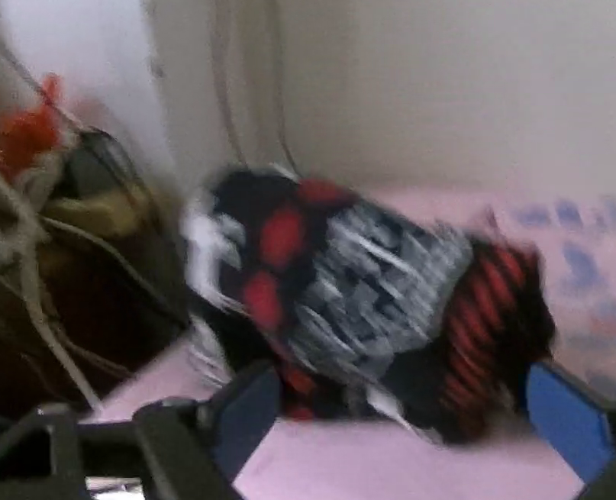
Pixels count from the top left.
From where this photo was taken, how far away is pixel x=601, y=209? Estimated at 52.8 cm.
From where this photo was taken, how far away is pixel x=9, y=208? Estimated at 55.5 cm.
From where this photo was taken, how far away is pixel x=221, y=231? Estimated at 34.1 cm.
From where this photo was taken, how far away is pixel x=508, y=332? Estimated at 26.4 cm.
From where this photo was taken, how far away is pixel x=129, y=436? Estimated at 9.1 cm.
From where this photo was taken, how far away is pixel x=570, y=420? Estimated at 11.1 cm.
